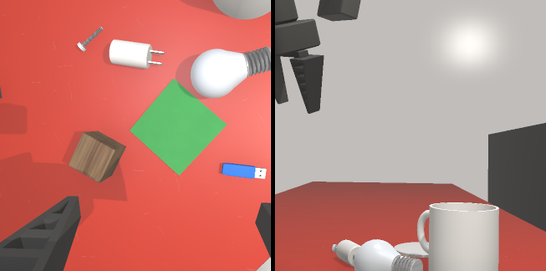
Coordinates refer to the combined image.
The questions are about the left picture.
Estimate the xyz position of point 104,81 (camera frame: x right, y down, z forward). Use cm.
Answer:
(-4.0, -7.0, 32.1)

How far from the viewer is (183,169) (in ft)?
0.974

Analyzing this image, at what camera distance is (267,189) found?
0.903ft

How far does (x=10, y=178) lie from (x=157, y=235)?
0.228m

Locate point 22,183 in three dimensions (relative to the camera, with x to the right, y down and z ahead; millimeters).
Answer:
(-164, 71, 361)

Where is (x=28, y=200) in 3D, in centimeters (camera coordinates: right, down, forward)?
(-15.5, 9.5, 36.0)

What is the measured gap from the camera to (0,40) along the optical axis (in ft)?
1.172

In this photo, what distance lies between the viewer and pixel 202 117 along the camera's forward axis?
28.8 centimetres

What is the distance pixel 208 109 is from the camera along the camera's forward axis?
0.285 m

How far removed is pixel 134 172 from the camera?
1.039 ft

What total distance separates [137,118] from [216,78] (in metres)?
0.113

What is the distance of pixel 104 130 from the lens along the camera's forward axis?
324mm

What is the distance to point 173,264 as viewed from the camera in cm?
31.0

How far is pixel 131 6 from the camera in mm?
306
